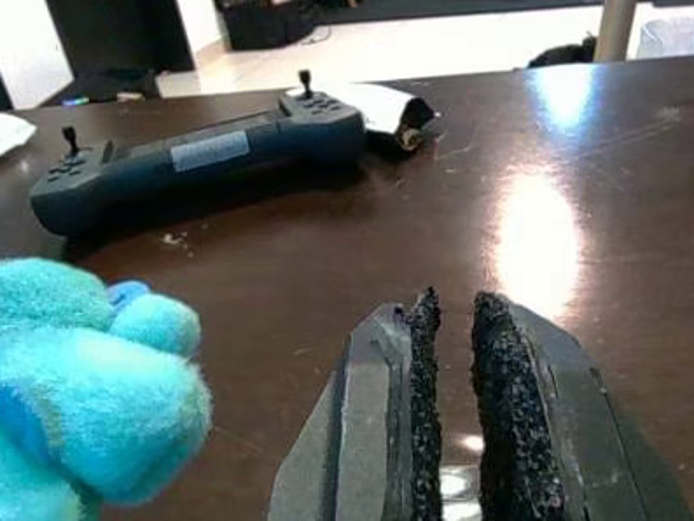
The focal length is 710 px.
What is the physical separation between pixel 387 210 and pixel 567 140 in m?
0.130

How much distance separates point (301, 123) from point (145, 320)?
0.288 meters

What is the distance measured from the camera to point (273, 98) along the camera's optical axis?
0.584 metres

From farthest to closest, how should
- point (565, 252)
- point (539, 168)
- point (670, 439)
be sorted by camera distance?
point (539, 168)
point (565, 252)
point (670, 439)

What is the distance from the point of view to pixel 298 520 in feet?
0.242

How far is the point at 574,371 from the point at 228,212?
1.205 ft

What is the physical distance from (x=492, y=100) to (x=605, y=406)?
0.458m

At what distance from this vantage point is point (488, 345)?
103 millimetres

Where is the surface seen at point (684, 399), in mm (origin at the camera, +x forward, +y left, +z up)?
(233, -113, -46)

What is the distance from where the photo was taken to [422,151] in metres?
0.465

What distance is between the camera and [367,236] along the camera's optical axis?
379mm

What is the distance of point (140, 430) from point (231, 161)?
0.316 metres

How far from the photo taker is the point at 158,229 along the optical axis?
1.422ft

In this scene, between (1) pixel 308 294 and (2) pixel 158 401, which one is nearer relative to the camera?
(2) pixel 158 401

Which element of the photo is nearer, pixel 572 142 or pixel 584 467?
pixel 584 467

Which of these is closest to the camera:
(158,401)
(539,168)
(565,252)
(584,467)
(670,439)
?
(584,467)

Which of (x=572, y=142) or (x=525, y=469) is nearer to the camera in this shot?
(x=525, y=469)

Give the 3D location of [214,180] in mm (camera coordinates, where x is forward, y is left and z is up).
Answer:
(454, 84, 51)

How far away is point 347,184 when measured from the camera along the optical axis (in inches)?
17.36

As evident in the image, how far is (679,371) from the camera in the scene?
0.802ft

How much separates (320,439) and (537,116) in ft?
1.421

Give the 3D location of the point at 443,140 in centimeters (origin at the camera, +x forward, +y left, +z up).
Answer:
(47.2, -6.5, 8.1)

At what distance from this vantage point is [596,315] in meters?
0.281
